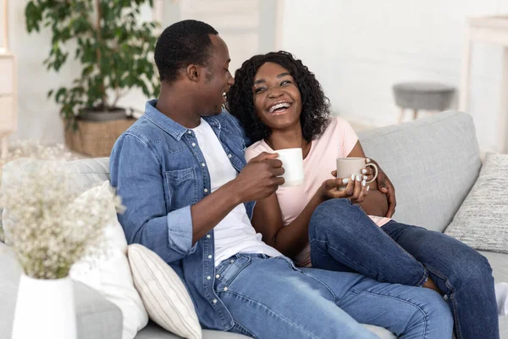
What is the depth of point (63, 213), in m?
3.627
